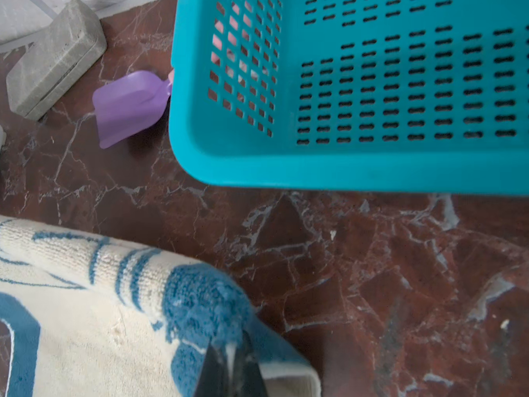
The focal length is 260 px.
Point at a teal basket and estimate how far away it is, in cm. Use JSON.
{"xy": [373, 72], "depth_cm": 20.0}
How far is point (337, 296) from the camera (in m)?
0.19
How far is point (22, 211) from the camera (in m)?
0.37
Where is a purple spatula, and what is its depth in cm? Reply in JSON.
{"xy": [130, 101], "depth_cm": 28.8}
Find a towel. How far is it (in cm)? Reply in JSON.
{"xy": [125, 361], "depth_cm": 25.3}
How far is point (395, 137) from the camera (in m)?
0.19
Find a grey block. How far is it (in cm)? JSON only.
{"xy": [65, 53], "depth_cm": 32.5}
